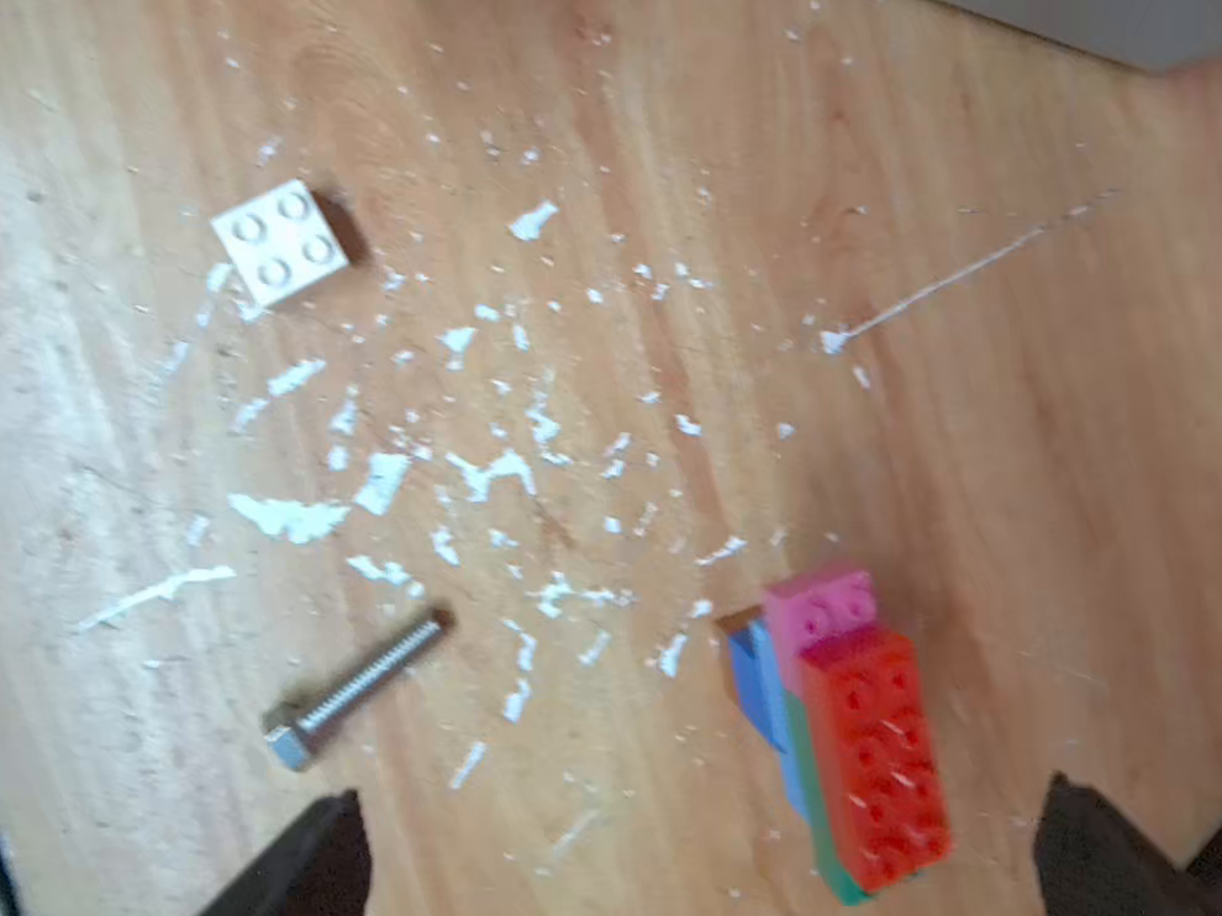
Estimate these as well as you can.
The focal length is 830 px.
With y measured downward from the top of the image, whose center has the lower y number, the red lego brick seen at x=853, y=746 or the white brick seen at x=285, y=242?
the white brick
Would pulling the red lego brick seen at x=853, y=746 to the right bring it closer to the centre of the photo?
no
